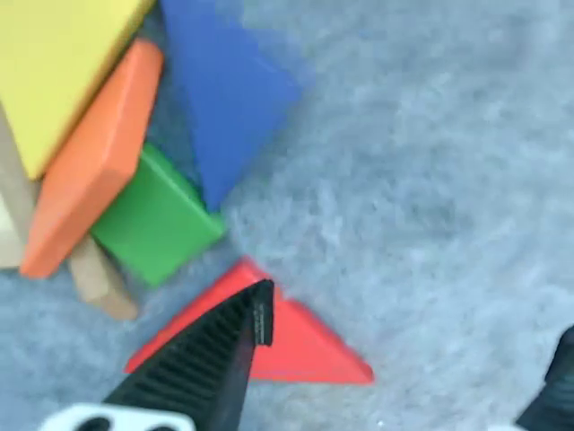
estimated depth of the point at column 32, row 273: 12 cm
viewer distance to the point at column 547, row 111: 11 cm
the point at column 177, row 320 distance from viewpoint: 15 cm
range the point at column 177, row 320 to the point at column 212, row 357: 6 cm
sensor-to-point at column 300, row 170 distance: 12 cm
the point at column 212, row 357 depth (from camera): 9 cm
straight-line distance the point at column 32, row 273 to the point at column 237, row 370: 7 cm
